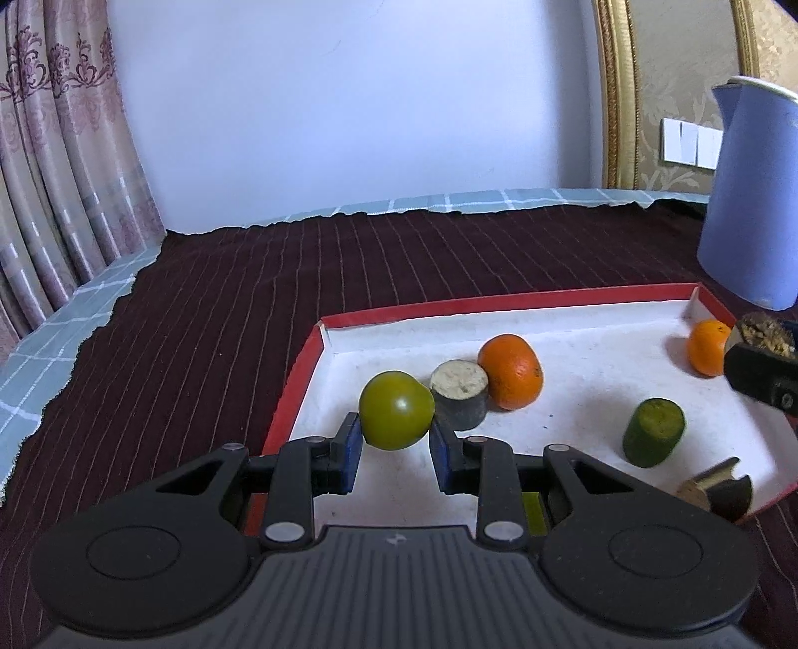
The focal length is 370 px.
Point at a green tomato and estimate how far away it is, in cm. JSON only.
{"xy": [397, 409], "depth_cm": 13.8}
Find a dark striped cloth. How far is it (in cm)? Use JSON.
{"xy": [187, 368], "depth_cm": 29.4}
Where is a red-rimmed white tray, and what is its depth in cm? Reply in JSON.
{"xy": [608, 348], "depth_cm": 23.9}
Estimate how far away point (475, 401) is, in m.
0.191
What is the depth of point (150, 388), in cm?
27.9
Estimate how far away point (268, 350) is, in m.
0.301
